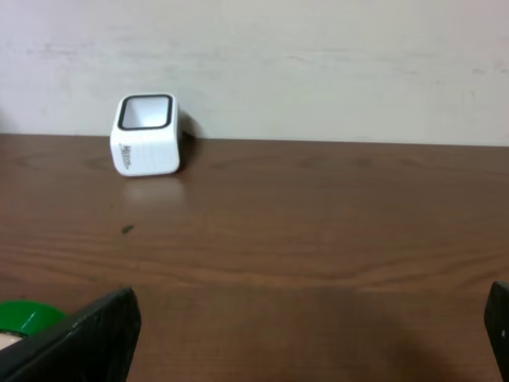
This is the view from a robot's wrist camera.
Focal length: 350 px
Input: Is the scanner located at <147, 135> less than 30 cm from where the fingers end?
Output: No
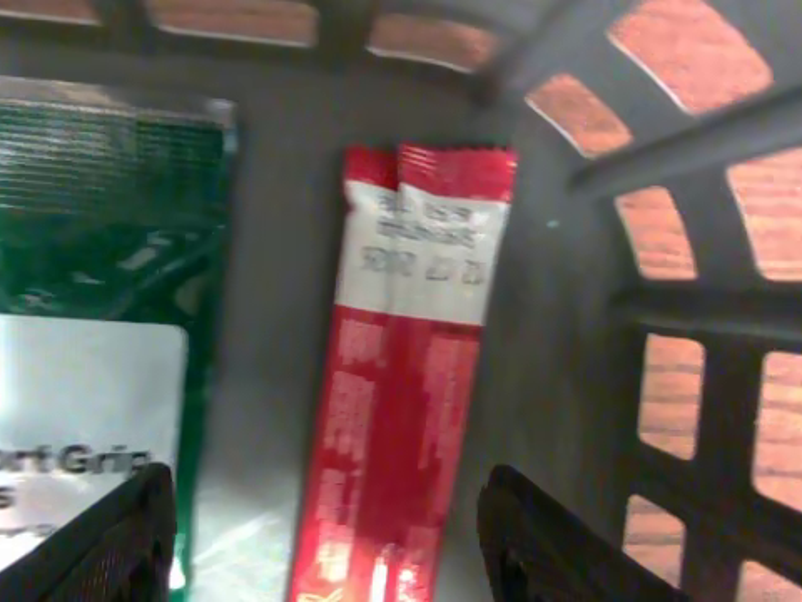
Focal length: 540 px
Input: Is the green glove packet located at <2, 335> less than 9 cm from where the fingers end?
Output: Yes
